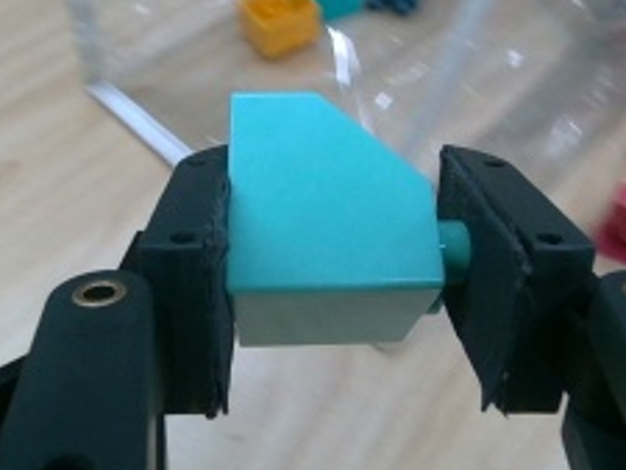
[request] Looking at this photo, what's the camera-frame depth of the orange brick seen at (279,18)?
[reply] 11.8 inches.
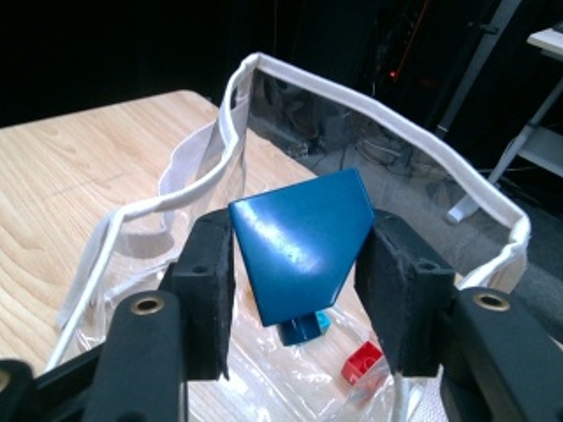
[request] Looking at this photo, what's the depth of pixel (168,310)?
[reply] 2.5 inches.
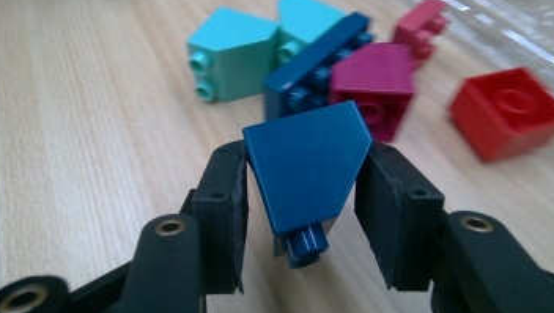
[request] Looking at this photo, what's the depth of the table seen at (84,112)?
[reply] 6.3 inches.
